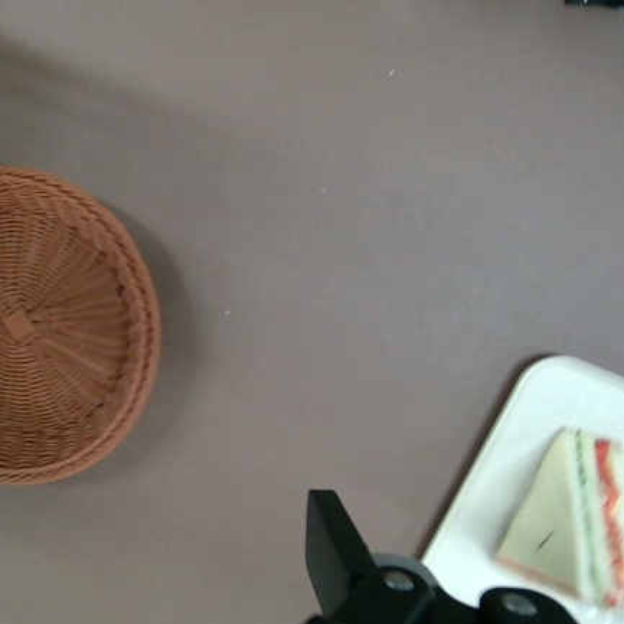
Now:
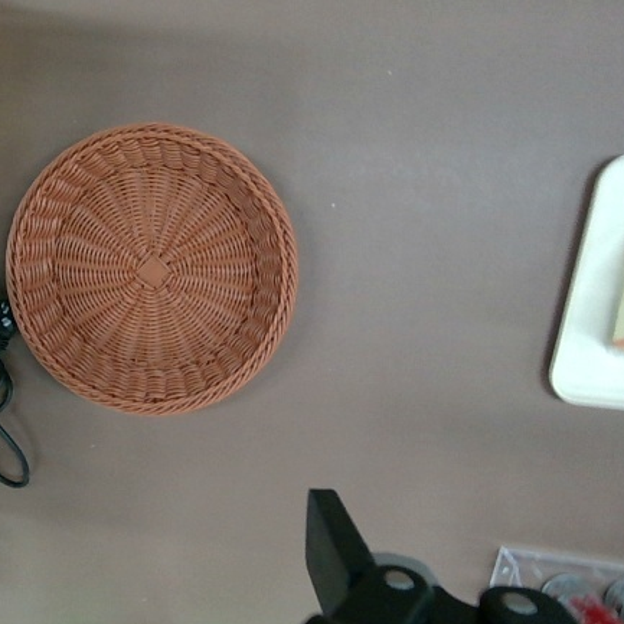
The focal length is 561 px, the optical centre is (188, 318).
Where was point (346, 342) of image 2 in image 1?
[205, 461]
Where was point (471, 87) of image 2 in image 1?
[408, 231]
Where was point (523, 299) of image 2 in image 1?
[410, 477]
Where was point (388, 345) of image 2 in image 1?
[249, 479]
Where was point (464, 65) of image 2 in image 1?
[406, 205]
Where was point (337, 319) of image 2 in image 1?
[202, 434]
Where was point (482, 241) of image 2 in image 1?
[379, 400]
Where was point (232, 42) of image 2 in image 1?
[165, 111]
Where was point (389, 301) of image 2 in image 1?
[262, 433]
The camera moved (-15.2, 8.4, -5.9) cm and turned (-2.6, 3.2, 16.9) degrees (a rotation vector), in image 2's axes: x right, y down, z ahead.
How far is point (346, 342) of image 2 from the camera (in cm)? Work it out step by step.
In image 1: (205, 461)
Lens distortion: small
Without the rotation = (205, 461) rotated by (2.6, -3.2, -16.9) degrees = (211, 428)
Parallax in x = 211 - 346 = -135 px
Pixels from centre = 211 - 188 = 23 px
Depth = (focal length × move right - pixels from centre × move ahead) / parallax = (561 × (-15.2) - 23 × (-5.9)) / (-135) = (-8527.2 - (-135.7)) / (-135) = -8391.5 / (-135) = 62.2 cm
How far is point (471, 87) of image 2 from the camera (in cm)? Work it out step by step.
In image 1: (408, 231)
Lens distortion: small
Without the rotation = (408, 231) rotated by (2.6, -3.2, -16.9) degrees = (337, 152)
Parallax in x = 337 - 471 = -134 px
Pixels from centre = 337 - 188 = 149 px
Depth = (focal length × move right - pixels from centre × move ahead) / parallax = (561 × (-15.2) - 149 × (-5.9)) / (-134) = (-8527.2 - (-879.1)) / (-134) = -7648.1 / (-134) = 57.1 cm
